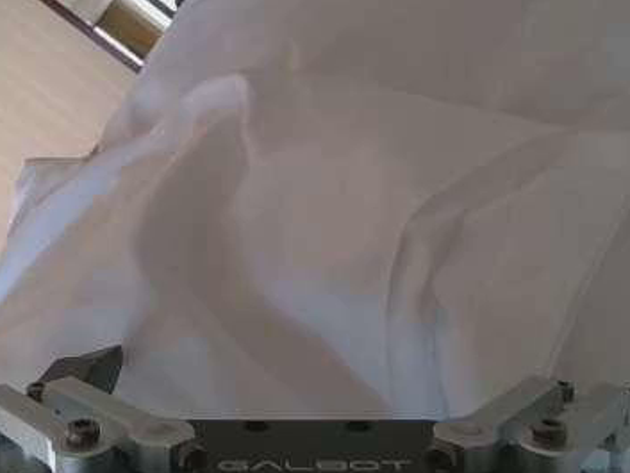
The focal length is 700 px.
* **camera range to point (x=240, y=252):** 22.9 centimeters
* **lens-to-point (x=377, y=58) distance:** 37.8 centimeters
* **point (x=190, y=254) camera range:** 23.0 centimeters
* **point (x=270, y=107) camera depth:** 26.2 centimeters
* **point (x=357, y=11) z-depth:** 39.3 centimeters
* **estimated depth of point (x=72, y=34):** 339.3 centimeters
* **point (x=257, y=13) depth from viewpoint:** 43.1 centimeters
